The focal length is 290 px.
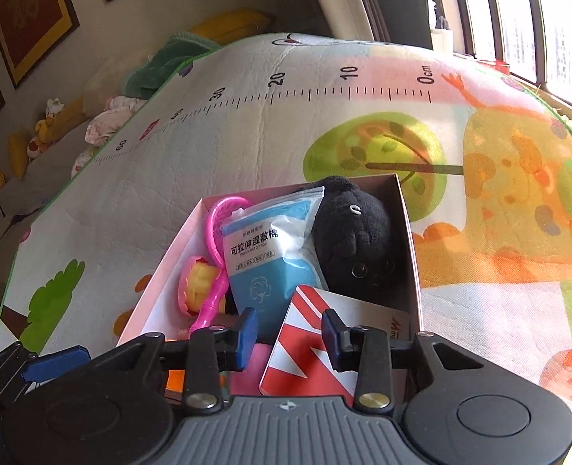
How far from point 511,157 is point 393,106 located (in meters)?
0.16

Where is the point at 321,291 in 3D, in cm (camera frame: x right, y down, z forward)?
(2.2, 3.5, 17.4)

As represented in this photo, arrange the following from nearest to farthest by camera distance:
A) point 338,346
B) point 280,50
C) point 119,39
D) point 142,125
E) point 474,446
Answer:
point 474,446, point 338,346, point 280,50, point 142,125, point 119,39

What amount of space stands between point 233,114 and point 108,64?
1.00 meters

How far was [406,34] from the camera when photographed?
65.8 centimetres

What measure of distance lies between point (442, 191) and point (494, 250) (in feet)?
0.28

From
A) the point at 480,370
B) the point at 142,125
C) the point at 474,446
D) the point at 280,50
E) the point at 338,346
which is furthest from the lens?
the point at 142,125

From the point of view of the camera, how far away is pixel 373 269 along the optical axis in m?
0.19

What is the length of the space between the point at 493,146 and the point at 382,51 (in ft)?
0.68

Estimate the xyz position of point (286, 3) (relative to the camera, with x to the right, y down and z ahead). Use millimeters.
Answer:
(0, -778, 769)

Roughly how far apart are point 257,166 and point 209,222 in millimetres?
126

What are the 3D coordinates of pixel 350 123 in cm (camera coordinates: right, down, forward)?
(7.5, -12.8, 32.1)

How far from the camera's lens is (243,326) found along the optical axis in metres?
0.10

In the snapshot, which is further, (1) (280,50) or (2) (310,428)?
(1) (280,50)

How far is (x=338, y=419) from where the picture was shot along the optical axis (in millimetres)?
49

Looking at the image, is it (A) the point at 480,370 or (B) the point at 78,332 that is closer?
(A) the point at 480,370

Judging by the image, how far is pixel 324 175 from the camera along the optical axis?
0.32 meters

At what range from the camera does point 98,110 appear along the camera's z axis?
0.92 meters

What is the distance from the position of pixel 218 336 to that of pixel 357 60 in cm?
38.7

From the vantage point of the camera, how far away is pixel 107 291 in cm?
33.5

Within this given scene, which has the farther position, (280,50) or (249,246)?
(280,50)

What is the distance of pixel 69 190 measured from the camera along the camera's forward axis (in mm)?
535

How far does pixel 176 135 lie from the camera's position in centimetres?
40.4
